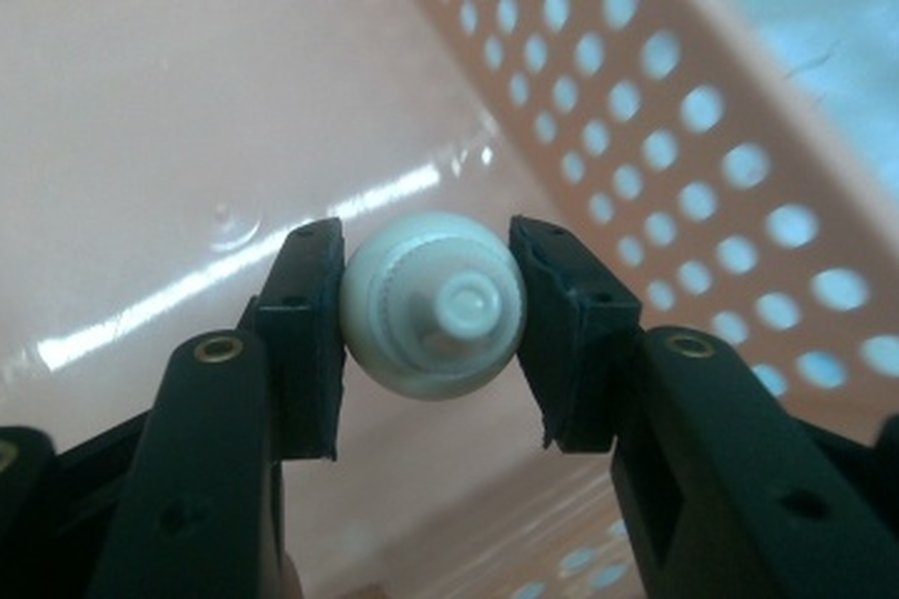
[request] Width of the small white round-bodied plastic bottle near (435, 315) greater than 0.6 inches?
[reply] yep
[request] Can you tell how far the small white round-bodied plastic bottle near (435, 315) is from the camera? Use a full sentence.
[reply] The z-distance from the camera to the small white round-bodied plastic bottle near (435, 315) is 3.4 inches.
